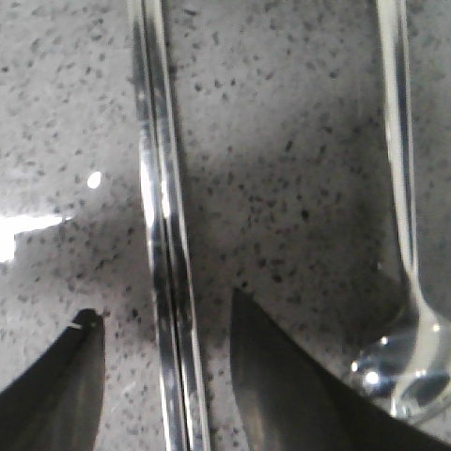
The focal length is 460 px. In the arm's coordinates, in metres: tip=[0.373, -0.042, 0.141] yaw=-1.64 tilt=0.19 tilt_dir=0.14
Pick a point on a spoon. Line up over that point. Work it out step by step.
Spoon: at (412, 371)
Spot straight below the gripper: (175, 305)
Gap right in the image: about 0.073 m
Gap up in the image: about -0.022 m
Image right, in the arm's axes = (cos(yaw), sin(yaw)) = (cos(-1.64), sin(-1.64)) = (-0.069, -0.998)
Image up, in the arm's axes = (-sin(yaw), cos(yaw)) = (0.998, -0.069)
Move = gap right * image right + gap up * image up = 0.073 * (-0.069, -0.998) + (-0.022) * (0.998, -0.069) = (-0.027, -0.071) m
Goal = tip + move = (0.373, -0.042) + (-0.027, -0.071) = (0.346, -0.113) m
Distance to move = sqrt((-0.027)^2 + (-0.071)^2) = 0.076 m
Lined up already (within 0.02 m)? 0.076 >= 0.02, so no
